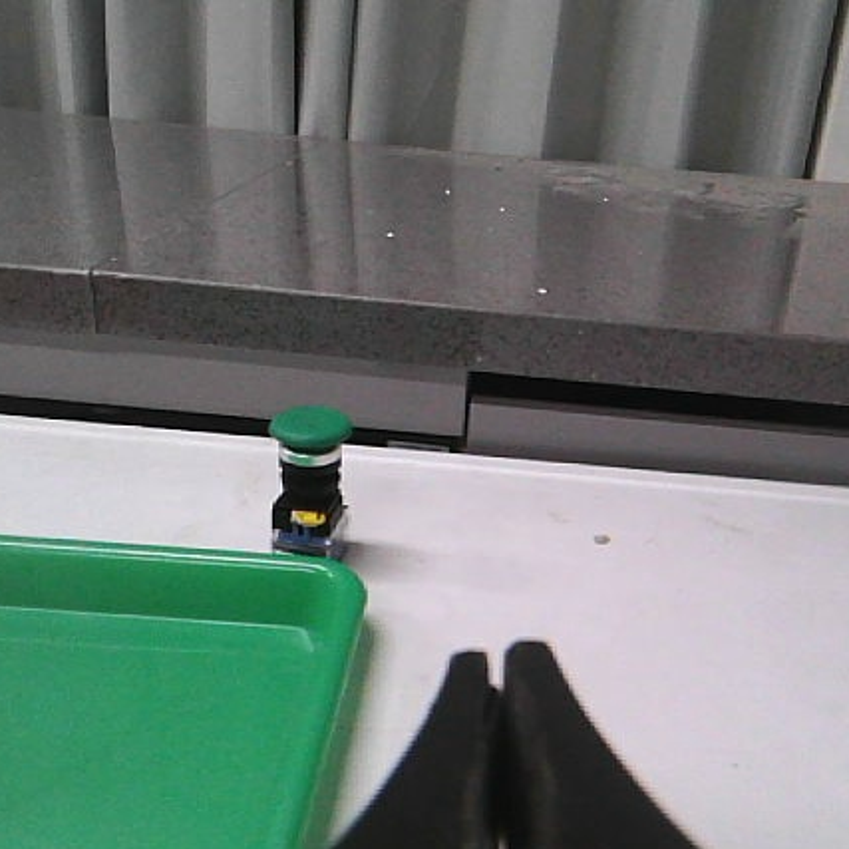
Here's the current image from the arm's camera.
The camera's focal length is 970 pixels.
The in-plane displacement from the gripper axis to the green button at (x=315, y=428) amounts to 8.7 centimeters to the left and 8.0 centimeters down.
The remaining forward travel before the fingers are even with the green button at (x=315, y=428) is 34.3 centimeters.
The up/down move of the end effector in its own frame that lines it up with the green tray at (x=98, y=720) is 16.1 centimeters down.
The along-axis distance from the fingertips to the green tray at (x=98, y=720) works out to 22.8 centimeters.
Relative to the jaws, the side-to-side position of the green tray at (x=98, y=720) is 15.7 centimeters to the left.
